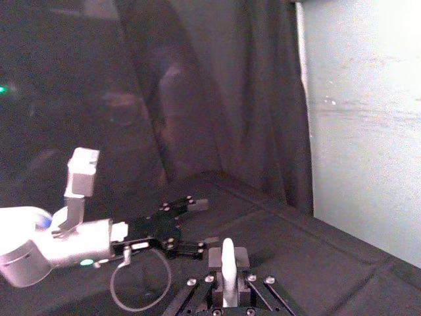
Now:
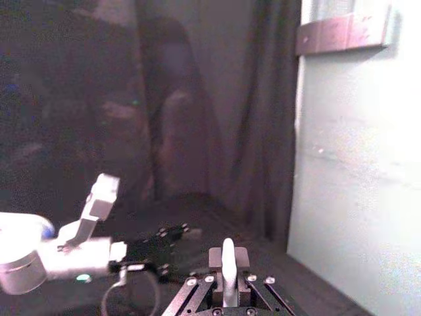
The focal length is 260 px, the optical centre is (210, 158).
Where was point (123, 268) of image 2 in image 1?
[127, 248]
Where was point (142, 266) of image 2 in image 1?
[147, 243]
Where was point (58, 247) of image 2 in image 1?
[53, 234]
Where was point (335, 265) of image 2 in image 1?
[366, 223]
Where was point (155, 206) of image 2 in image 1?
[167, 188]
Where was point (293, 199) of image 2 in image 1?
[312, 161]
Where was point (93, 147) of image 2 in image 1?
[94, 137]
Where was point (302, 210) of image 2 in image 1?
[323, 171]
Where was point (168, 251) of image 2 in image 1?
[173, 224]
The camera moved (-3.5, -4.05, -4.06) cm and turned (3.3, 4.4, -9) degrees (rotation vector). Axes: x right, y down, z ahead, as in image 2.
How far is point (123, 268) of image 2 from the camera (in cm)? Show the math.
Same point in image 1: (127, 248)
Lens distortion: small
With the camera's turn undone = (127, 248) rotated by (-3.3, -4.4, 9) degrees = (87, 252)
Parallax in x = 87 − 123 = -36 px
Pixels from centre = 87 − 210 = -123 px
Depth = (focal length × move right − pixels from centre × move ahead) ÷ parallax = (260 × (-3.5) − (-123) × (-4.06)) ÷ (-36) = (-910 − 499.38) ÷ (-36) = -1409.38 ÷ (-36) = 39.1 cm
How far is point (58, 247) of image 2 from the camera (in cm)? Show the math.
Same point in image 1: (53, 234)
Lens distortion: small
With the camera's turn undone = (53, 234) rotated by (-3.3, -4.4, 9) degrees = (9, 226)
Parallax in x = 9 − 58 = -49 px
Pixels from centre = 9 − 210 = -201 px
Depth = (focal length × move right − pixels from centre × move ahead) ÷ parallax = (260 × (-3.5) − (-201) × (-4.06)) ÷ (-49) = (-910 − 816.06) ÷ (-49) = -1726.06 ÷ (-49) = 35.2 cm
